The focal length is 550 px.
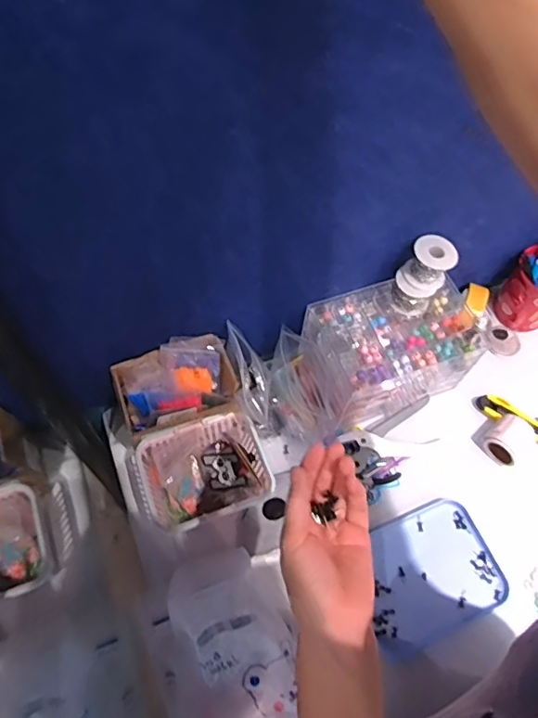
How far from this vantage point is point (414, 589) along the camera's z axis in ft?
2.363

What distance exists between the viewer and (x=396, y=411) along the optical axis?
0.816 meters

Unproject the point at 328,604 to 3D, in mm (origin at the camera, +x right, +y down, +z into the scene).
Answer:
(44, 180, 405)

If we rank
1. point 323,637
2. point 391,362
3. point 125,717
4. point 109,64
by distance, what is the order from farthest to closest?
point 391,362, point 125,717, point 323,637, point 109,64

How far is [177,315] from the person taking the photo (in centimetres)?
66.2

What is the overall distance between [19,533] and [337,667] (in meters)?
0.451

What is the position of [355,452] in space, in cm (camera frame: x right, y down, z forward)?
(12.2, 13.2, 77.7)

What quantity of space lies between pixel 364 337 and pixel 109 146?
17.87 inches

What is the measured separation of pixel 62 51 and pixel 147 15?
5.7cm

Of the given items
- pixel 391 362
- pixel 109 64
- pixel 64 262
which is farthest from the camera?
pixel 391 362

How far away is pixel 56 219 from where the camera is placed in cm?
44.9

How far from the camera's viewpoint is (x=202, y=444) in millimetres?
745

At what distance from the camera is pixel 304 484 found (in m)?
0.445

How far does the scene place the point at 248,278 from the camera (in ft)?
2.095

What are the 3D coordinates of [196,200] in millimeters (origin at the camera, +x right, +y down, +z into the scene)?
(-65, -141, 492)

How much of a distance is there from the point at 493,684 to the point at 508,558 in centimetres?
44.1

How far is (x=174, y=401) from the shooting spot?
2.304 ft

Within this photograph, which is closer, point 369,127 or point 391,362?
point 369,127

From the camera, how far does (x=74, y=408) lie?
731 mm

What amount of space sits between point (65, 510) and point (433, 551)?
50.2cm

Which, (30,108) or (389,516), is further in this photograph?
(389,516)

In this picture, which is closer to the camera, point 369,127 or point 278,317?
point 369,127

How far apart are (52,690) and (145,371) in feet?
1.200
